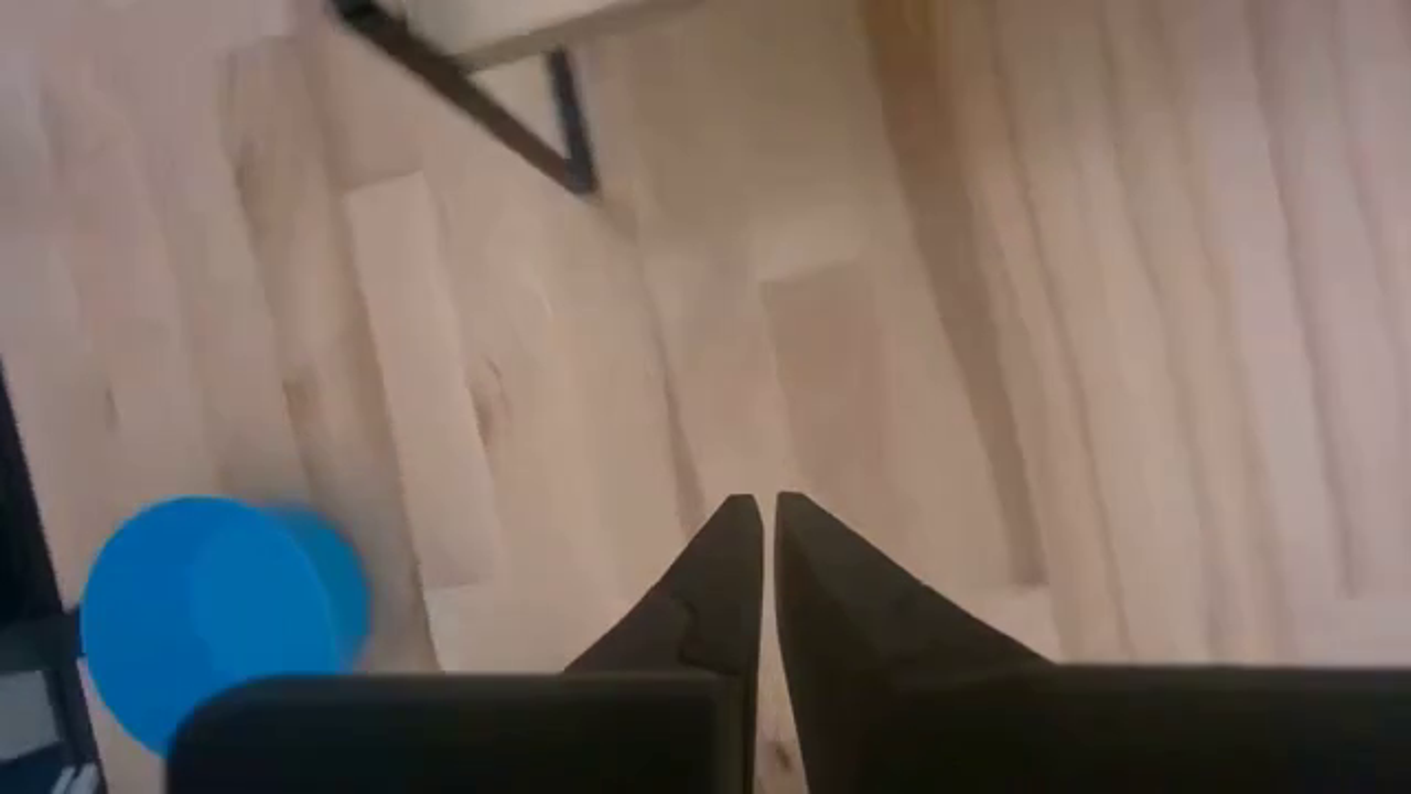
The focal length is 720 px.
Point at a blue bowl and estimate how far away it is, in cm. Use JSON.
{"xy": [223, 605], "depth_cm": 34.8}
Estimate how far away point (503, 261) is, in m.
0.322
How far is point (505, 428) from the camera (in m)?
0.326
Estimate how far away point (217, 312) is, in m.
0.343
